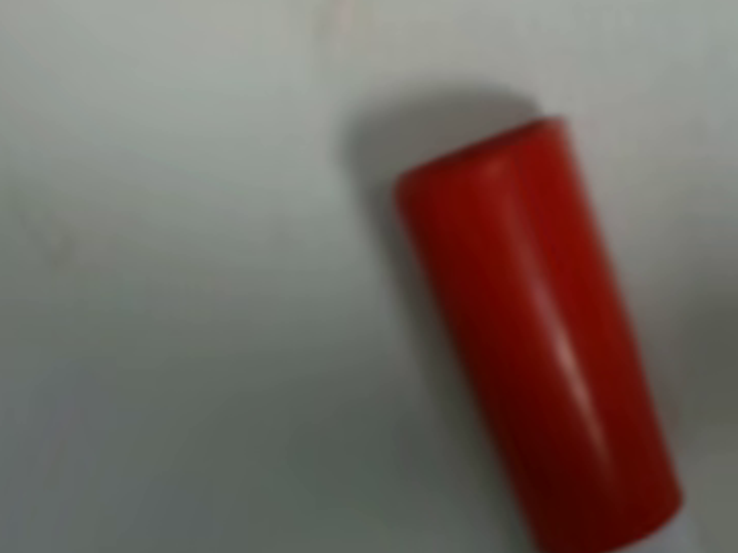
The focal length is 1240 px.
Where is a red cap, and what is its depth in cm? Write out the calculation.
Pixel: (499, 220)
Edge pixels: (475, 145), (607, 552)
Apparent size = sqrt((607 - 475)^2 + (552 - 145)^2) = 428 px
Real size: about 3.9 cm
Depth = focal length * real size / apparent size = 1240 * 3.9 / 428 = 11.3 cm
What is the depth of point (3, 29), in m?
0.112
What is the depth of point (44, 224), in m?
0.117
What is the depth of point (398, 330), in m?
0.122
